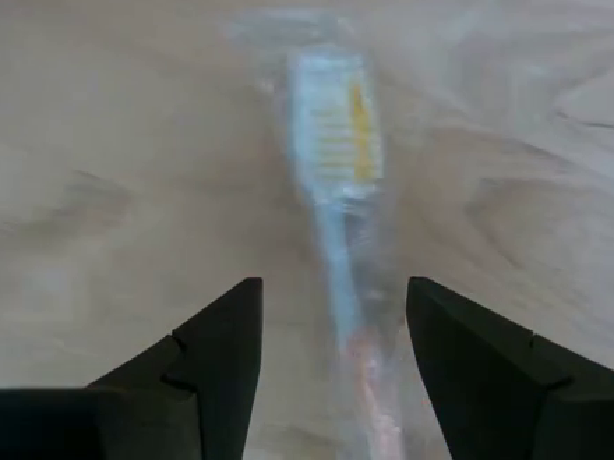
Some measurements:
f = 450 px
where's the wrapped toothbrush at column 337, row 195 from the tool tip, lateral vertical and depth 0.001 m to the right / 0.020 m up / 0.013 m forward.
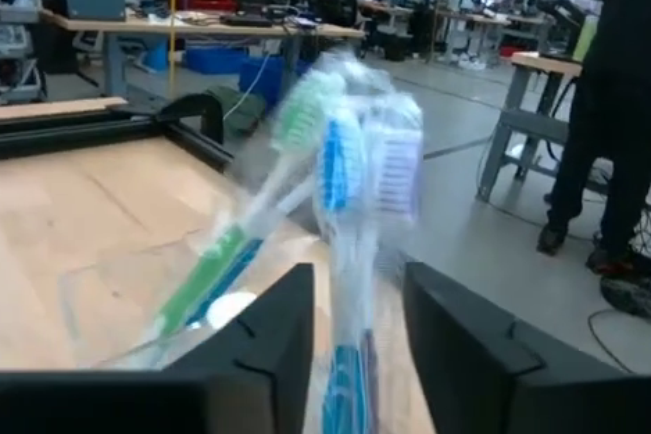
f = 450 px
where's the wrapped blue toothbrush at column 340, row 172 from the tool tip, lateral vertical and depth 0.003 m to the left / 0.017 m up / 0.034 m forward.
